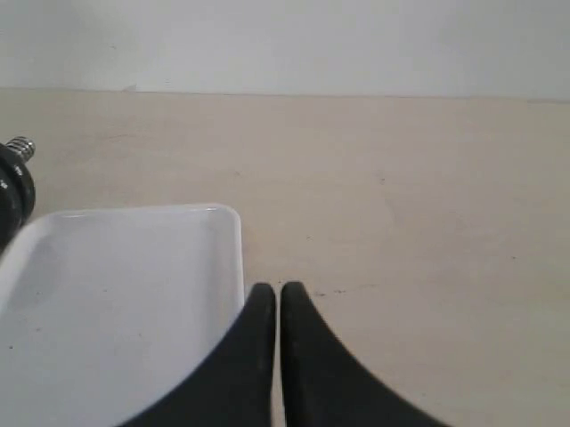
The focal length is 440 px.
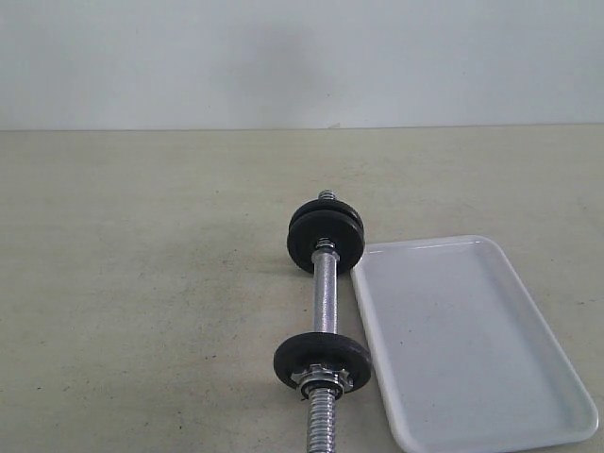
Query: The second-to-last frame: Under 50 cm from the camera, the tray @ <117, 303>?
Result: yes
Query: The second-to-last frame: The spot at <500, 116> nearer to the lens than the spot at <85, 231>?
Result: no
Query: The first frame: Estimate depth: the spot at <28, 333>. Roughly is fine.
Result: about 31 cm
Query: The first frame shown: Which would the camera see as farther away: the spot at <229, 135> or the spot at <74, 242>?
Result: the spot at <229, 135>
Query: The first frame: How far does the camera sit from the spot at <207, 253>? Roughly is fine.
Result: about 38 cm
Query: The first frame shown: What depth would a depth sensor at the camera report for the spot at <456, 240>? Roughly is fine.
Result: about 40 cm
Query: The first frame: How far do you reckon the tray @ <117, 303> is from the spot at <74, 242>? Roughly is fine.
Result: about 9 cm
